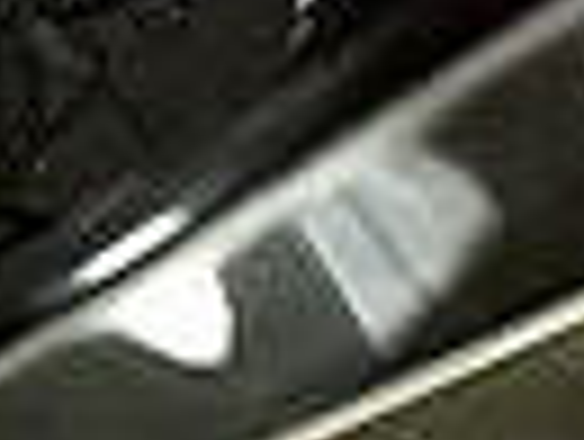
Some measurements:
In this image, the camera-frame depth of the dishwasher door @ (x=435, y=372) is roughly 12.8 cm.
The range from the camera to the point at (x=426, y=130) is 10.2 cm.
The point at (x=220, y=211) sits 10.7 cm from the camera.
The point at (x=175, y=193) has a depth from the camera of 10.9 cm.
